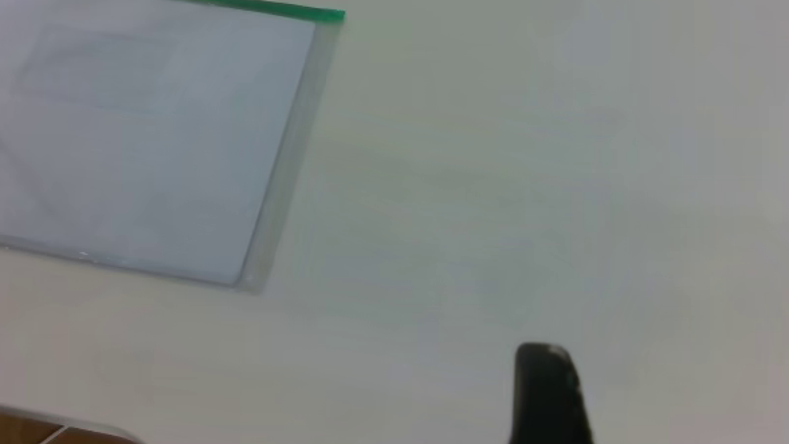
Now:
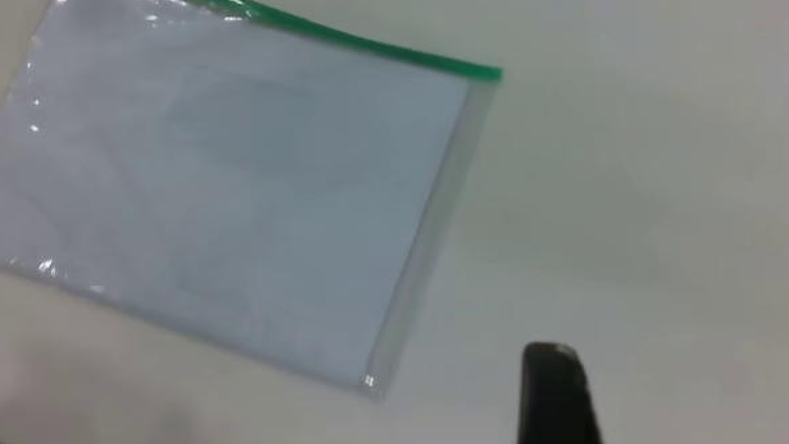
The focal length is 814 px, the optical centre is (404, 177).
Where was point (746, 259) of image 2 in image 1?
[566, 148]
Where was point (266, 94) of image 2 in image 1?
[121, 45]
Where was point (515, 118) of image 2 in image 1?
[359, 52]
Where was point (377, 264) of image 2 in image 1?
[243, 182]
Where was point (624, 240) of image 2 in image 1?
[463, 142]
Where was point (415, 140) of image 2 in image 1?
[269, 75]
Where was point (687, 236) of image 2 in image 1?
[516, 135]
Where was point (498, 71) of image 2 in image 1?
[341, 13]
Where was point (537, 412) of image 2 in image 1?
on the gripper
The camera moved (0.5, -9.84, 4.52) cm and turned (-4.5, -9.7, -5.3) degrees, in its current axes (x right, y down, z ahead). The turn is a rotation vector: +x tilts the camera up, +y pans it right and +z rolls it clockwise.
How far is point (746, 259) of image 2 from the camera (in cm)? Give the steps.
In image 1: (566, 148)
Lens distortion: small
With the camera's turn undone = (566, 148) rotated by (4.5, 9.7, 5.3) degrees = (722, 103)
Shift in y = 103 − 259 = -156 px
Pixels from centre = 103 − 177 = -74 px
Depth = (focal length × move down − pixels from centre × move ahead) / shift = (814 × (-9.84) − (-74) × 4.52) / (-156) = (-8009.76 − (-334.48)) / (-156) = -7675.28 / (-156) = 49.2 cm
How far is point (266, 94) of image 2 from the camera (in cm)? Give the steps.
In image 1: (121, 45)
Lens distortion: small
With the camera's turn undone = (121, 45) rotated by (4.5, 9.7, 5.3) degrees = (280, -34)
Shift in y = -34 − 94 = -128 px
Pixels from centre = -34 − 177 = -211 px
Depth = (focal length × move down − pixels from centre × move ahead) / shift = (814 × (-9.84) − (-211) × 4.52) / (-128) = (-8009.76 − (-953.72)) / (-128) = -7056.04 / (-128) = 55.1 cm
